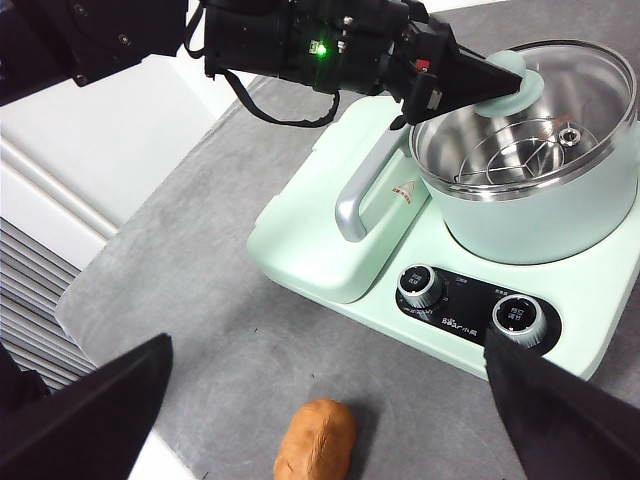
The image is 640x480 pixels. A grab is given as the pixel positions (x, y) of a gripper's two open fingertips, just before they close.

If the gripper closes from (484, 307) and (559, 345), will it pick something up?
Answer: Yes

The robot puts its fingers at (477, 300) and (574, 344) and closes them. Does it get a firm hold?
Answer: Yes

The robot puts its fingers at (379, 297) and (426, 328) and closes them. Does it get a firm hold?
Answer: No

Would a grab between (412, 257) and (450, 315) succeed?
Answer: Yes

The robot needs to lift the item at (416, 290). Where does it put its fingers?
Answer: [[390, 269], [457, 314]]

